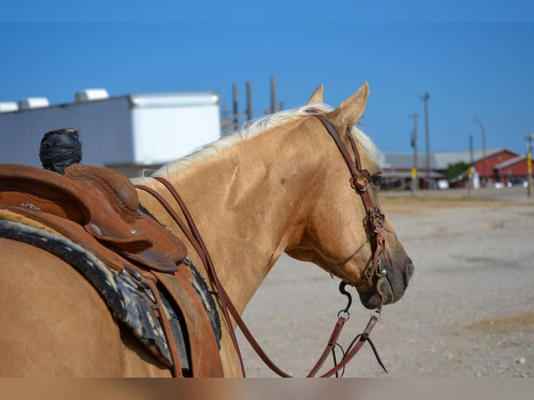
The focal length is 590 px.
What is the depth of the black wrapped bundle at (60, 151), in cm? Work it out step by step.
Endpoints: (60, 128), (60, 174)
True size ≈ 18.6 cm
Size in the image = 174 − 128 = 46 px
Distance from the camera = focal length × true size ÷ size in the image = 590 × 18.6 ÷ 46 = 238.6 cm
